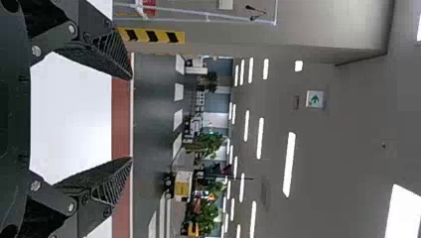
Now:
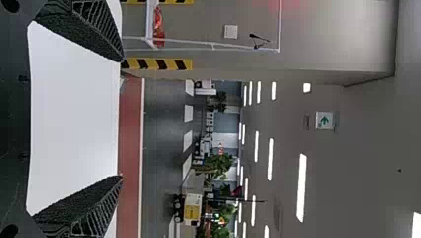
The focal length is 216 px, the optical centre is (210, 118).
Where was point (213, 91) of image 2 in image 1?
[204, 70]
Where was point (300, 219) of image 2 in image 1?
[287, 195]
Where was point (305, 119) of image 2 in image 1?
[295, 99]
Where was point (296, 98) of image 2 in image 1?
[287, 77]
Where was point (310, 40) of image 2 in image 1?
[307, 14]
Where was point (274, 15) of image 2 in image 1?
out of view
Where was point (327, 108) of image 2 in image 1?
[318, 87]
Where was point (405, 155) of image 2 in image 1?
[391, 131]
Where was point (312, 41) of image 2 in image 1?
[308, 15]
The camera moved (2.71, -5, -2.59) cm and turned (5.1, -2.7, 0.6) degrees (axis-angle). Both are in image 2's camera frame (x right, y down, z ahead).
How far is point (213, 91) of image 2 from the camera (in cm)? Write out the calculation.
Same point in image 1: (204, 70)
Lens distortion: small
Without the rotation = (204, 70) rotated by (-5.1, 2.7, -0.6) degrees = (214, 90)
Disparity in x = 214 - 213 = 1 px, too small to triangulate
Estimated depth ≈ 942.0 cm
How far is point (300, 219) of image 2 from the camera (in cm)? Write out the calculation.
Same point in image 1: (287, 195)
Lens distortion: small
Without the rotation = (287, 195) rotated by (-5.1, 2.7, -0.6) degrees = (303, 218)
Disparity in x = 303 - 300 = 3 px, too small to triangulate
Estimated depth ≈ 402.6 cm
